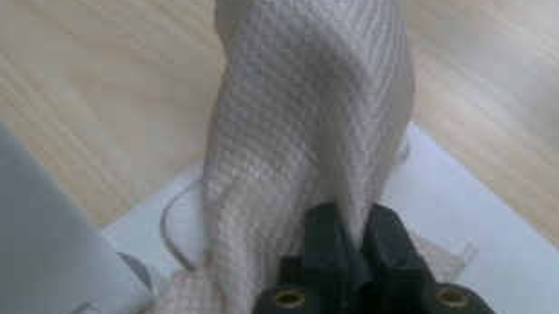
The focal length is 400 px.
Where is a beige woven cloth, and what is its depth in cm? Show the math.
Pixel: (313, 107)
Edge pixels: (207, 155), (378, 197)
Size in pixels = sqrt((378 - 207)^2 + (197 - 155)^2) = 176 px
Real size: about 4.6 cm
Depth = focal length * real size / size in pixels = 400 * 4.6 / 176 = 10.5 cm
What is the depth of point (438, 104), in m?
0.183
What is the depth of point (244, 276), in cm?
9.6
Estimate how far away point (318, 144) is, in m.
0.097
